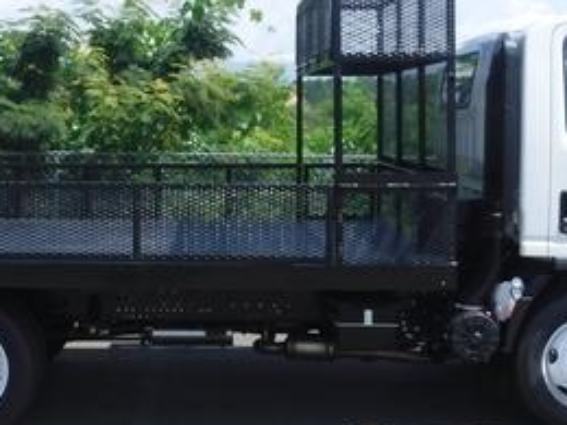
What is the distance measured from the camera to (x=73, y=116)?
13958 mm

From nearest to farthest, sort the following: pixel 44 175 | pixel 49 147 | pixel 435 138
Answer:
pixel 435 138
pixel 44 175
pixel 49 147

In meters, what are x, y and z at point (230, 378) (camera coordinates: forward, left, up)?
(8.34, 0.36, -1.10)

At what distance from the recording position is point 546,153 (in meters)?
6.77

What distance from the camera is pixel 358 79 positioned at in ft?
30.8

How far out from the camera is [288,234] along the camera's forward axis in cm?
720

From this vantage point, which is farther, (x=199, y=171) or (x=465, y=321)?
(x=199, y=171)

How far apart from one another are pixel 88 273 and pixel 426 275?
1.78 m

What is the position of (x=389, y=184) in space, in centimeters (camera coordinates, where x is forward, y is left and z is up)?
(663, -55, 15)

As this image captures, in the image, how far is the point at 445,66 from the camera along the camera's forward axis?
7226 millimetres

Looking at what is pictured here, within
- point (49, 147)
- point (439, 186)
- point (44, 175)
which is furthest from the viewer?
point (49, 147)

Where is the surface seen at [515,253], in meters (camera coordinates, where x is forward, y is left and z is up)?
(6.96, -1.25, -0.22)

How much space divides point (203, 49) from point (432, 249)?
886 centimetres

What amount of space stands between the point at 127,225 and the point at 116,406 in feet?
3.62

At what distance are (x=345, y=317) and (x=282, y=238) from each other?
603mm

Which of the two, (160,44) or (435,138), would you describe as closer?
(435,138)

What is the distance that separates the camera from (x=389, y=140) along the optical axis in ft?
29.3

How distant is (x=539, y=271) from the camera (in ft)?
22.8

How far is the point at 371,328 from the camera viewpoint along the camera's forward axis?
6857mm

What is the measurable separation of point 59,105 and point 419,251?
7.82m

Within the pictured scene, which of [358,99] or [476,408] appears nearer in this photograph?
[476,408]

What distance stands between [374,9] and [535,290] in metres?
1.78

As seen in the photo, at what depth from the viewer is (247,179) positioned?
30.7ft
